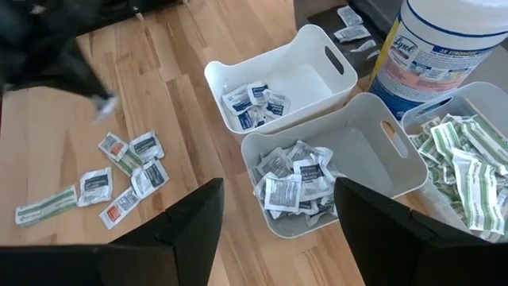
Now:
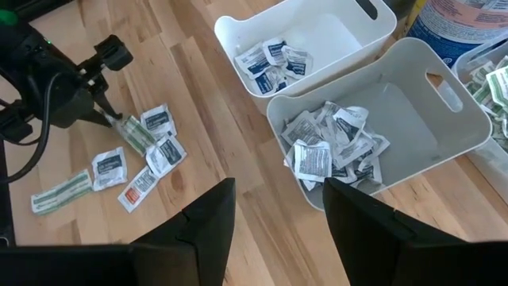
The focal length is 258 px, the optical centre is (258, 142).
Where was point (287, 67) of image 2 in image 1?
[267, 108]
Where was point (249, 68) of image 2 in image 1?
[234, 106]
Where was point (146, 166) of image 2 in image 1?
[130, 187]
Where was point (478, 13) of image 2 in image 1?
[417, 79]
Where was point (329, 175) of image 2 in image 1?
[297, 205]
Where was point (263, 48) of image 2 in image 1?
[248, 89]
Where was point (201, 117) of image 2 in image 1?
[186, 145]
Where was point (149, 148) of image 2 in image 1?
[136, 169]
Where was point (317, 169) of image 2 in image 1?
[286, 200]
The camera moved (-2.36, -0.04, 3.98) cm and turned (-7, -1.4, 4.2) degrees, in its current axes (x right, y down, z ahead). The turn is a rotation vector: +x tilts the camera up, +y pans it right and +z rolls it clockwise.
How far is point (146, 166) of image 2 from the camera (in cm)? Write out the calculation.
Same point in image 1: (130, 187)
Lens distortion: small
Without the rotation = (130, 187) rotated by (7, 1.4, -4.2) degrees = (142, 163)
Parallax in x = 142 − 146 = -4 px, too small to triangulate
Depth by eye ≈ 36.8 cm
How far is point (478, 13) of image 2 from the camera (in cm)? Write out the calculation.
Same point in image 1: (417, 79)
Lens distortion: small
Without the rotation = (417, 79) rotated by (7, 1.4, -4.2) degrees = (426, 30)
Parallax in x = 426 − 478 = -52 px
Pixels from centre = 426 − 258 = 168 px
Depth = (focal length × move right − pixels from centre × move ahead) ÷ parallax = (258 × (-2.36) − 168 × 3.98) ÷ (-52) = (-608.88 − 668.64) ÷ (-52) = -1277.52 ÷ (-52) = 24.6 cm
